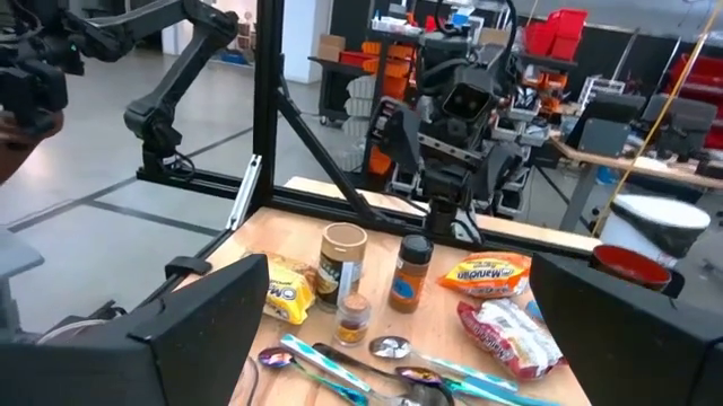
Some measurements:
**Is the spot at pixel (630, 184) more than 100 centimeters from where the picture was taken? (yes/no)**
yes

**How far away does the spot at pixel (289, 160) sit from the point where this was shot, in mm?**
3127 millimeters

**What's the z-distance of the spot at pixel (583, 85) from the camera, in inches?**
168.1 inches

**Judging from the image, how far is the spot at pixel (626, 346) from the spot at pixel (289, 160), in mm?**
3157 millimeters

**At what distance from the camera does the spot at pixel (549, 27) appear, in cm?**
194.9 centimeters

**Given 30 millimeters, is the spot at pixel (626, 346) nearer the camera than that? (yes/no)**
no

